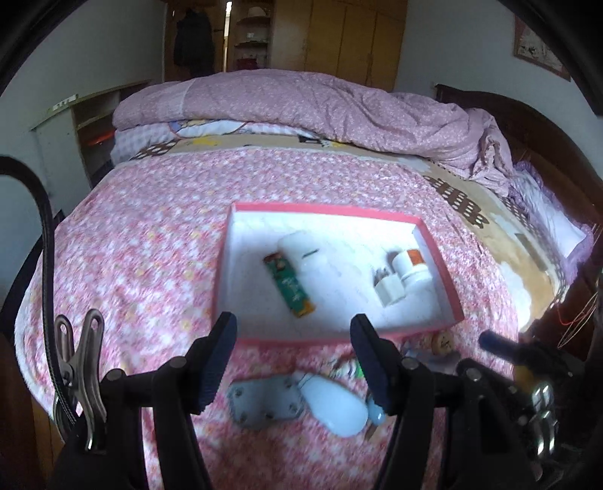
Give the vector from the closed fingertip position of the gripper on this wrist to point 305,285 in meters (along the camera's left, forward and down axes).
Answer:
(-0.015, 0.125, -0.004)

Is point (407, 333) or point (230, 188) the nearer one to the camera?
point (407, 333)

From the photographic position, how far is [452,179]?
676 millimetres

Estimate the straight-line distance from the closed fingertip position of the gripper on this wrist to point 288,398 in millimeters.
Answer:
102

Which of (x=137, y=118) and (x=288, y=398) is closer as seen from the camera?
(x=288, y=398)

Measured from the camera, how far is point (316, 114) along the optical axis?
642 mm

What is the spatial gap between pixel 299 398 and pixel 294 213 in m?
0.221

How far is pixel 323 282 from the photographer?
0.260 meters

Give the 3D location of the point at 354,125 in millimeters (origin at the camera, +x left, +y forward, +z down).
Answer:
(-204, 649, -433)

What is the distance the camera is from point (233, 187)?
15.07 inches

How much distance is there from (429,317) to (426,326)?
0.050 feet

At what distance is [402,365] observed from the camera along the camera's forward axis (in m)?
0.072

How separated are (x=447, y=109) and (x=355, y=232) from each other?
71.0cm

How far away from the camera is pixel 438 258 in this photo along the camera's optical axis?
10.87 inches

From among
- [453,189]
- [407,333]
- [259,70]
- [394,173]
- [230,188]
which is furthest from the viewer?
[259,70]

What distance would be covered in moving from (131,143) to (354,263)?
2.641ft

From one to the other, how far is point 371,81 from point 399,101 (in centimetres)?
234.2

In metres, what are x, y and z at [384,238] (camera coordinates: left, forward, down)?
(-0.135, 0.318, -0.029)

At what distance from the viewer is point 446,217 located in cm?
41.6

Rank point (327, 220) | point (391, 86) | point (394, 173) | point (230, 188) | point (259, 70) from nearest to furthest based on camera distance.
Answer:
point (327, 220), point (230, 188), point (394, 173), point (259, 70), point (391, 86)

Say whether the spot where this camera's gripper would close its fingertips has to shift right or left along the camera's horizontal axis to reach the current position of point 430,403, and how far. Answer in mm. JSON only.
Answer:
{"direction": "right", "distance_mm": 43}

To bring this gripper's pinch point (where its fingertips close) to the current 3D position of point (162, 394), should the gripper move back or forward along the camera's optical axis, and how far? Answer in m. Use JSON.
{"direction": "back", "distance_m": 0.075}

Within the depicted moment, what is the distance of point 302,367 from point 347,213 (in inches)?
8.18

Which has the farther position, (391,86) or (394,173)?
(391,86)

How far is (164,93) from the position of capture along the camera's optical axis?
1.786 ft

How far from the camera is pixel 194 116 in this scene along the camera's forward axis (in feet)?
1.924

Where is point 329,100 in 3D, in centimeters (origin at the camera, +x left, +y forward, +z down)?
(-12.6, 64.9, -53.5)
